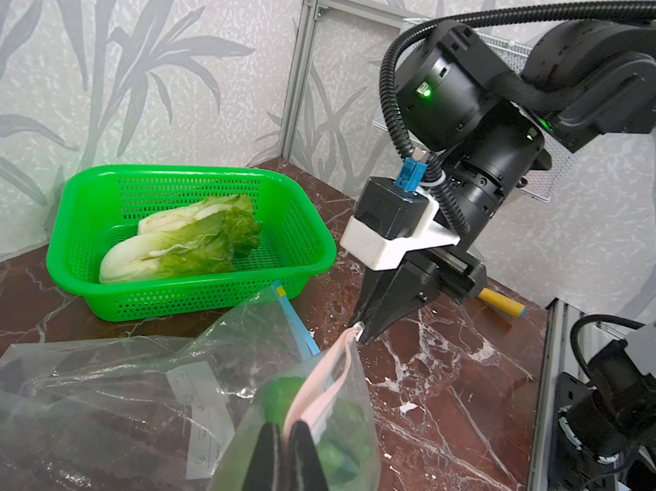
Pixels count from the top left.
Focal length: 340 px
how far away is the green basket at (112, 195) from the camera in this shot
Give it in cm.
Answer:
Roughly 55.8 centimetres.
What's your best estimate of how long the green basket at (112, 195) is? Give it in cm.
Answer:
Roughly 38.0 centimetres.
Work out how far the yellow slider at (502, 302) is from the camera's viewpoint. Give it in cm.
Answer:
Roughly 62.9 centimetres.
